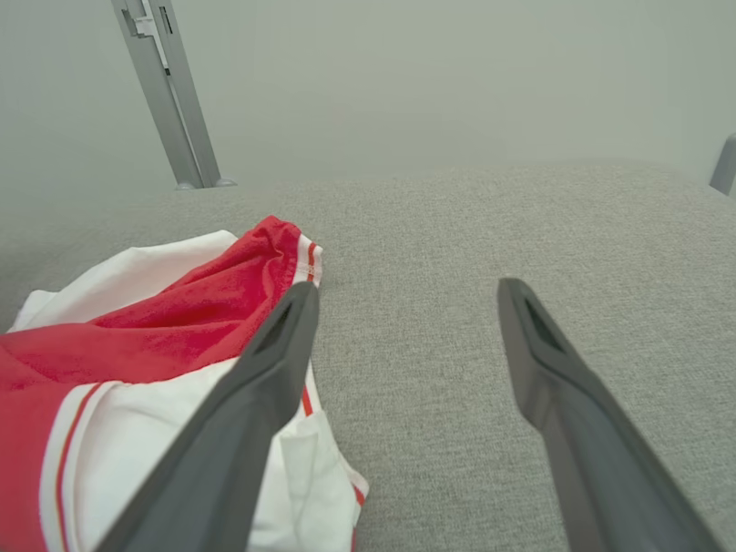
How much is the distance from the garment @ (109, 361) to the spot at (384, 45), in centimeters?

around 59.8 cm

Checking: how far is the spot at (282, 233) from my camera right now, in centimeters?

around 26.1 cm

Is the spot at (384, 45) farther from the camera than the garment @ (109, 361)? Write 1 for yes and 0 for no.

1

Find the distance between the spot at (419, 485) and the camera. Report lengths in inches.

around 7.1 in

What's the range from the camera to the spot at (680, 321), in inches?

around 9.3 in

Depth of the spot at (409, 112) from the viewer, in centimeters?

around 71.3 cm

